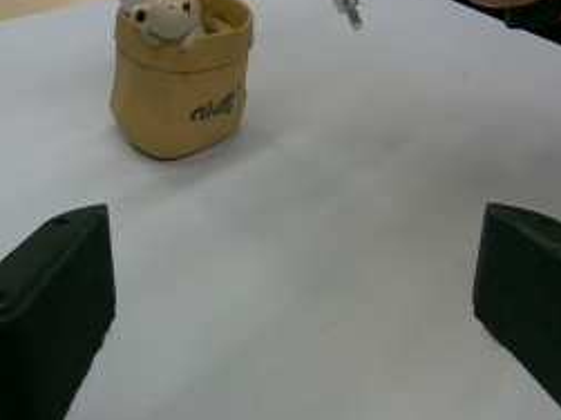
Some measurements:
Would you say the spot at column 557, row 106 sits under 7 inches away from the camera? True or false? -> false
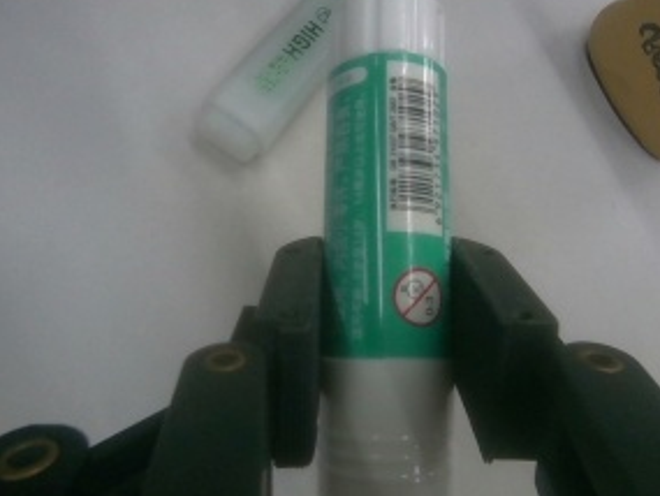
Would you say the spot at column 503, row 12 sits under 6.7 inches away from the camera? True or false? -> false
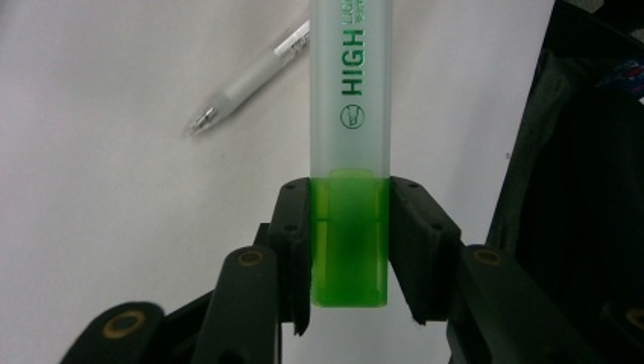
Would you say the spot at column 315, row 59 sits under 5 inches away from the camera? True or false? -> true
